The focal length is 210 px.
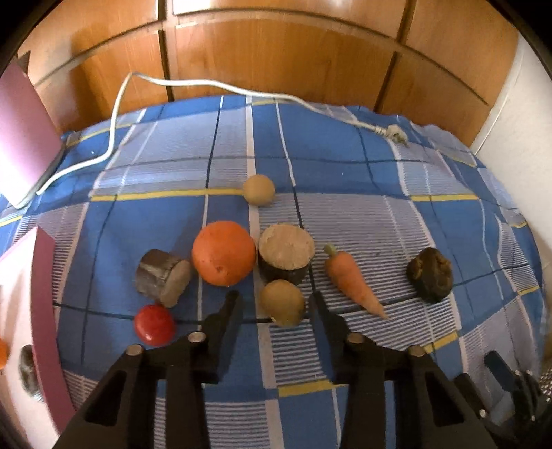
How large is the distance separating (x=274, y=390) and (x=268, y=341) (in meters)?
0.032

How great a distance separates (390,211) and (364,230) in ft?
0.151

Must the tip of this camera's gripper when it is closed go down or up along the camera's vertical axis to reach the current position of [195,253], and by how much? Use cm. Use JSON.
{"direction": "up", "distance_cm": 2.7}

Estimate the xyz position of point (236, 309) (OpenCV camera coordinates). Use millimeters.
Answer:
(-18, 33, 96)

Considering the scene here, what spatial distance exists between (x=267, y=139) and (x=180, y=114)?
14.3 centimetres

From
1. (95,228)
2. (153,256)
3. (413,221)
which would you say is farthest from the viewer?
(413,221)

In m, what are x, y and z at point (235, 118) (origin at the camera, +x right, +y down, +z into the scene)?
(-0.050, -0.156, 0.237)

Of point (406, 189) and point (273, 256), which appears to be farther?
point (406, 189)

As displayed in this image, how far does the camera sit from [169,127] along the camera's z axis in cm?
22.6

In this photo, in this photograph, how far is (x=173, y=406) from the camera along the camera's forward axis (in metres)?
0.041

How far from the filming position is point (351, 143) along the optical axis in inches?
8.53

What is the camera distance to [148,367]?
5.9 centimetres

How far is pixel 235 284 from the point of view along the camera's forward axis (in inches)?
5.42

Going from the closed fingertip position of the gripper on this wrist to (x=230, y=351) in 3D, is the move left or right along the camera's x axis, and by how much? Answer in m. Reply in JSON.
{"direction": "left", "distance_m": 0.018}

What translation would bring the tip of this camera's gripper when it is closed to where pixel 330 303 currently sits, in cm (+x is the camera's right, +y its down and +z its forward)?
(3.8, 0.8, 0.6)

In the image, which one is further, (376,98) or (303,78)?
(376,98)

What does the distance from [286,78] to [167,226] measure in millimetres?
304

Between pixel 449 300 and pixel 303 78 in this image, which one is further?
pixel 303 78

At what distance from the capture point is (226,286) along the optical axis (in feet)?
0.445

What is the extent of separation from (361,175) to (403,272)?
0.369ft

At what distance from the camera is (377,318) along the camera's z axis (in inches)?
5.20

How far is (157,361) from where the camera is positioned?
0.061m

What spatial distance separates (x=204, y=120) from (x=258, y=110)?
2.81 inches

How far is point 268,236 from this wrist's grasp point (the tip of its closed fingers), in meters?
0.037

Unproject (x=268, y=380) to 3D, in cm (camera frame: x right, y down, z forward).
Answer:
(-0.4, 8.2, 10.6)

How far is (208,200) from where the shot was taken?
0.171 metres

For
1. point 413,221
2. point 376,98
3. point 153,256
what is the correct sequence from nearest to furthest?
point 153,256 < point 413,221 < point 376,98
